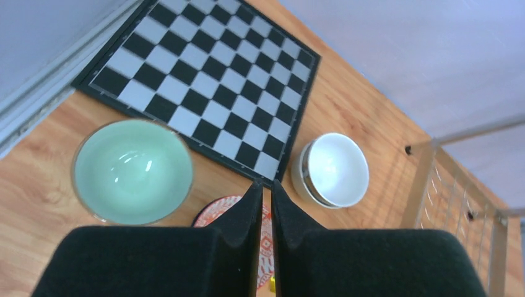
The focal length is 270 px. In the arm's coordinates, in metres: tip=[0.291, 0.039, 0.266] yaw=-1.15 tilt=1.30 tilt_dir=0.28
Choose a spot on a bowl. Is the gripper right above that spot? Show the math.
Bowl: pixel (132, 170)
Spot straight below the gripper: (181, 227)
Error right in the image ≈ -0.073 m
Error up in the image ≈ 0.055 m
Image right, in the arm's axes = (cos(yaw), sin(yaw)) = (cos(-1.15), sin(-1.15)) = (0.408, -0.913)
Image up, in the arm's axes = (-sin(yaw), cos(yaw)) = (0.913, 0.408)
Move = error right × image right + error up × image up = -0.073 × (0.408, -0.913) + 0.055 × (0.913, 0.408) = (0.020, 0.089) m
New position = tip + move = (0.291, 0.039) + (0.020, 0.089) = (0.311, 0.128) m
Length of the move = √(0.020² + 0.089²) = 0.091 m
Lined up (within 0.02 m)? 0.091 ≥ 0.02, so no
